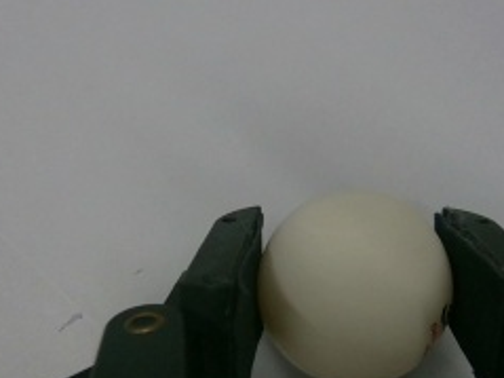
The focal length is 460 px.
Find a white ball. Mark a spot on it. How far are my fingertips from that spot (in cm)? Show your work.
Where the fingertips would meet: at (349, 243), depth ≈ 11.2 cm
White ball: at (355, 288), depth ≈ 7.7 cm
Forward = object depth - fingertip depth = 7.7 - 11.2 = -3.5 cm
Right of the fingertips ≈ -0.2 cm
Down from the fingertips ≈ 0.5 cm
Straight-line distance = sqrt(forward^2 + right^2 + down^2) = sqrt((-3.5)^2 + (-0.2)^2 + 0.5^2) = 3.5 cm
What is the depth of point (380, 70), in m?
0.145
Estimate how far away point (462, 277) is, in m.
0.085
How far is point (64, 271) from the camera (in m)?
0.115
